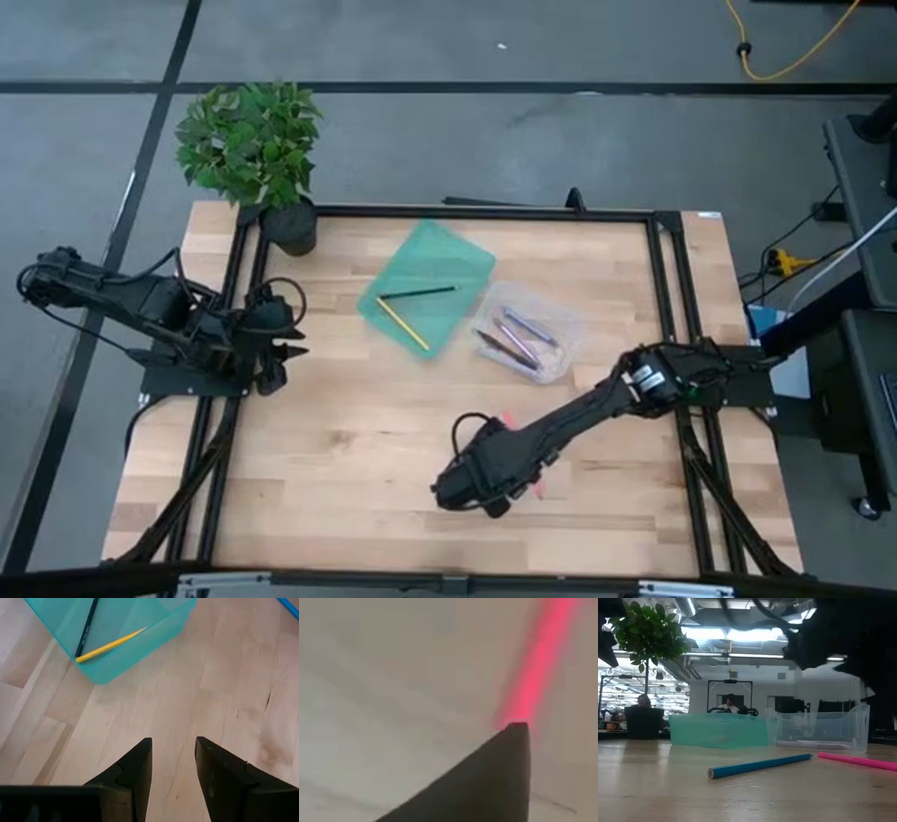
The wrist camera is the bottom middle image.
Question: Between point <464, 806> and point <301, 659>, what's the distance?
(A) 7.9cm (B) 15.6cm (C) 30.9cm (D) 4.0cm
Answer: A

Question: Does point <552, 646> appear deeper in the image than point <464, 806>?
(A) Yes (B) No
Answer: A

Question: Distance, point <415, 780> to point <387, 606>?
(A) 11.1cm (B) 6.0cm
Answer: B

Question: How much distance lies between point <533, 680> and point <552, 646>, point to point in cm?
Answer: 1.2cm.

